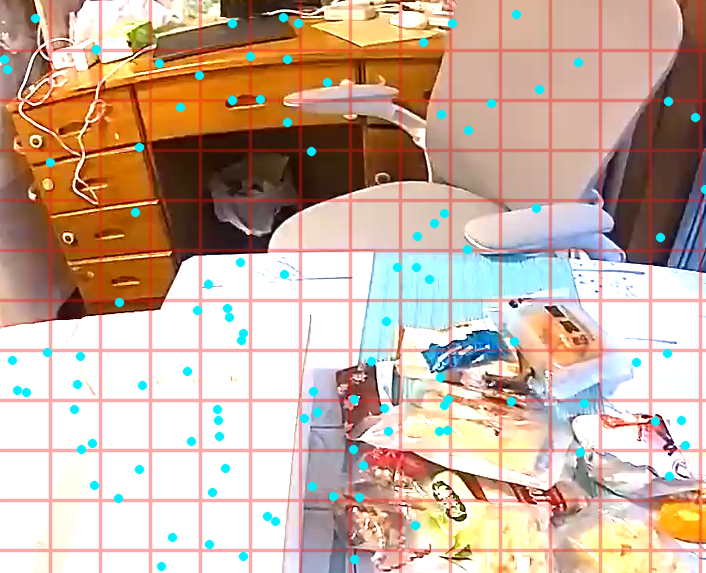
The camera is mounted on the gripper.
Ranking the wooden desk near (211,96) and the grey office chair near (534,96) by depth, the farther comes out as the wooden desk.
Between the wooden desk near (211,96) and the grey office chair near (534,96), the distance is 679 mm.
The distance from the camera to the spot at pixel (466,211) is 1118 mm.
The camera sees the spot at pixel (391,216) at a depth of 1119 mm.
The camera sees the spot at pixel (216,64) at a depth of 1179 mm.
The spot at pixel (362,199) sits 1170 mm from the camera.
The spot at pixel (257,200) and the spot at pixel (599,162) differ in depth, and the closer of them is the spot at pixel (599,162).
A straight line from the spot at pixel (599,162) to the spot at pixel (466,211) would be 340 mm long.
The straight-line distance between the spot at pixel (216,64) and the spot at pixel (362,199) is 438 mm.
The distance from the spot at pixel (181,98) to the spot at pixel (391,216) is 545 mm.
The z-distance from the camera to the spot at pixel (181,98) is 1226 mm.
